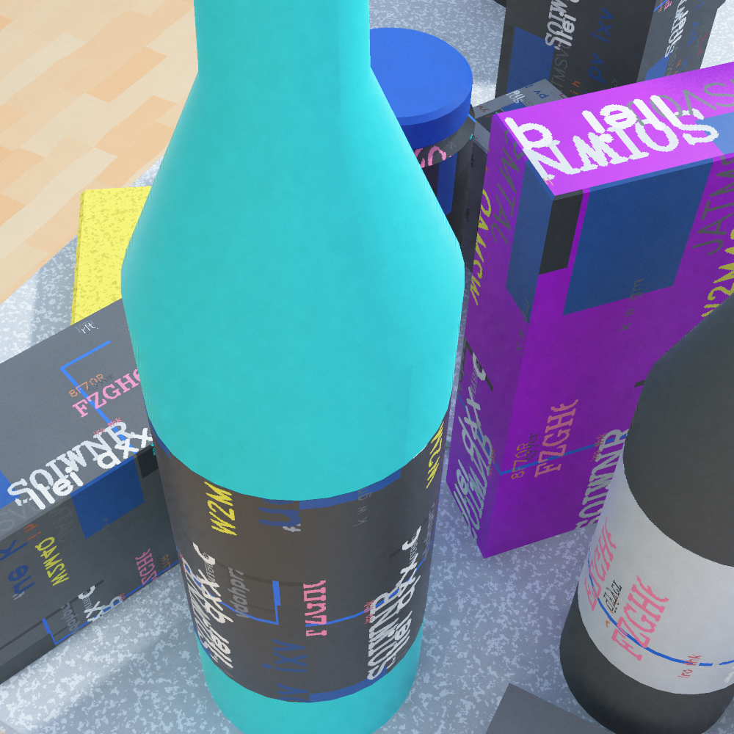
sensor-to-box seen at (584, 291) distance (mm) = 311
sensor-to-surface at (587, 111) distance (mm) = 301
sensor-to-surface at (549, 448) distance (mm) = 370
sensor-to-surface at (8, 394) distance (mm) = 365
